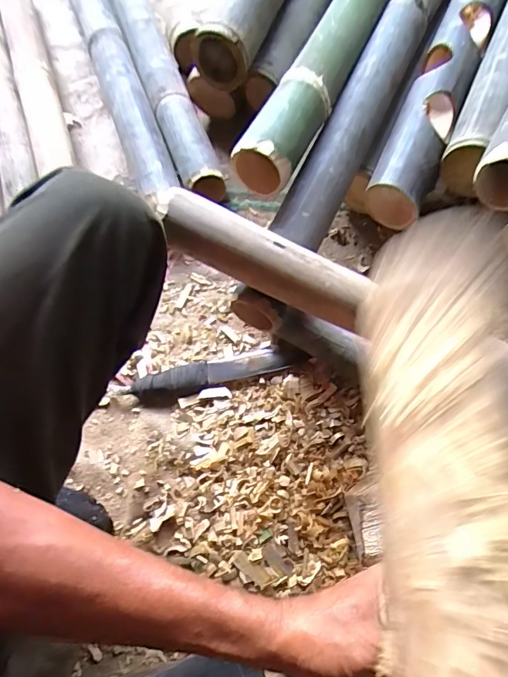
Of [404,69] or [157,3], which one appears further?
[157,3]

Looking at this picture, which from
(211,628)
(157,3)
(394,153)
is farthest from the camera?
(157,3)

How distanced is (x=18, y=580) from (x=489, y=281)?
59.2 cm

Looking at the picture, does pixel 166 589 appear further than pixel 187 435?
No

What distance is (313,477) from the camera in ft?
1.73

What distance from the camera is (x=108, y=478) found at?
22.59 inches

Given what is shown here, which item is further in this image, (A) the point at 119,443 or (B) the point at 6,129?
(B) the point at 6,129

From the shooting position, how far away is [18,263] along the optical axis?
14.04 inches

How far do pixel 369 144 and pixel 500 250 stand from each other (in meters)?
0.22

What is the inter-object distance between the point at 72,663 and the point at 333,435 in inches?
16.08

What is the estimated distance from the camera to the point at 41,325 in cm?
37.0

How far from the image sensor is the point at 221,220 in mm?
455

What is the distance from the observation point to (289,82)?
566mm

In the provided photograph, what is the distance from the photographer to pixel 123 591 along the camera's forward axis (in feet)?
0.86

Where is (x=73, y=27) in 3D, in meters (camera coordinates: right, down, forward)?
(-0.314, -0.554, 0.968)

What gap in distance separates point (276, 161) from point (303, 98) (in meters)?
0.09

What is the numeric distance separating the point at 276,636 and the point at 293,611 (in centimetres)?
2.0

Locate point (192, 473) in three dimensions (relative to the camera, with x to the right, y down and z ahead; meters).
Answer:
(-0.076, 0.183, 0.560)

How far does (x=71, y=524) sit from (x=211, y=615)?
10.9cm

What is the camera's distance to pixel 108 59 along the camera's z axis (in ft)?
2.55

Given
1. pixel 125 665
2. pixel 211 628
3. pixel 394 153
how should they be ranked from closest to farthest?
1. pixel 211 628
2. pixel 125 665
3. pixel 394 153

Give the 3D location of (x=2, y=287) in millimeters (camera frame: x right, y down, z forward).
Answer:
(-176, -30, 354)

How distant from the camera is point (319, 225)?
0.55 m
